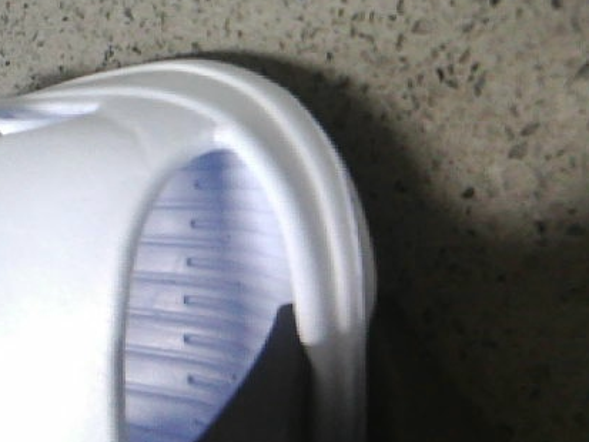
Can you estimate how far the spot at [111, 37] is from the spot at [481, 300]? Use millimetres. Estimated: 116 millimetres.
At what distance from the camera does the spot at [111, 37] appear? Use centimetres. 18.1 centimetres from the camera.
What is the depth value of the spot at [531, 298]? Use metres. Approximately 0.116 metres.
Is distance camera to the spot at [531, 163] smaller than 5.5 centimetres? No
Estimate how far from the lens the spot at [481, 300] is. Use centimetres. Maybe 12.1 centimetres.
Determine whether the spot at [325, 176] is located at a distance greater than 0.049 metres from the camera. Yes
